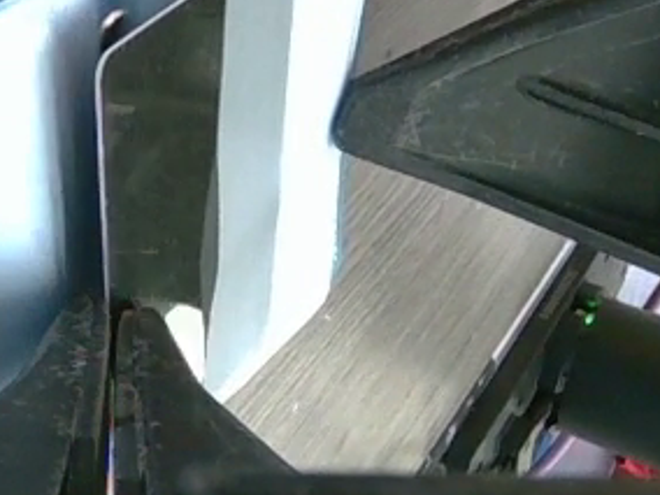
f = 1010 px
From the camera, how far is the point at (x=300, y=103)?
Answer: 182 millimetres
How long would a straight line from the point at (x=275, y=445) to the point at (x=112, y=87) be?
Answer: 140 millimetres
Using depth, how far is the point at (x=142, y=307) from the point at (x=649, y=131)?
Answer: 107 millimetres
Measure how far the point at (x=300, y=103) and the point at (x=386, y=226) are from each other.
Answer: 94 millimetres
